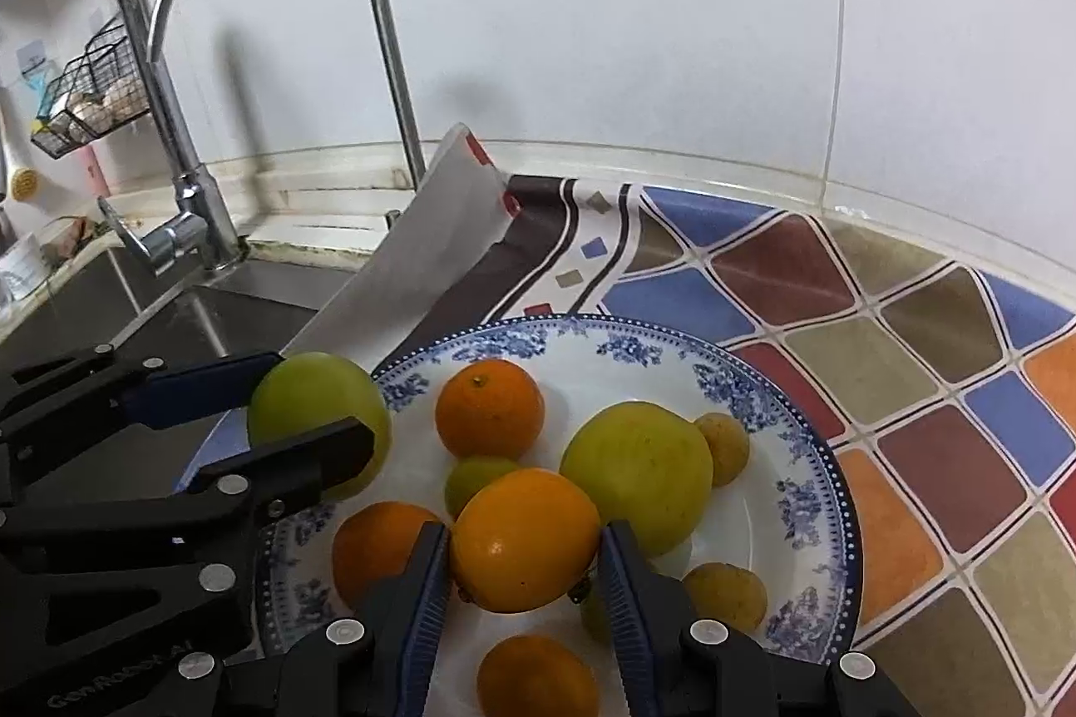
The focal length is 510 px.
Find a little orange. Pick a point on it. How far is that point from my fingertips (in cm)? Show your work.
Where the fingertips would meet: at (529, 537), depth ≈ 12.9 cm
Little orange: at (525, 539), depth ≈ 10.6 cm
Ahead = object depth − fingertip depth = 10.6 − 12.9 = -2.3 cm
Right of the fingertips ≈ -0.1 cm
Down from the fingertips ≈ -0.6 cm
Total distance = √(ahead² + right² + down²) = √((-2.3)² + (-0.1)² + (-0.6)²) = 2.4 cm
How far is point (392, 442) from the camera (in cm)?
21.3
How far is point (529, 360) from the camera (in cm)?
23.9
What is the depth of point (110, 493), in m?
0.243
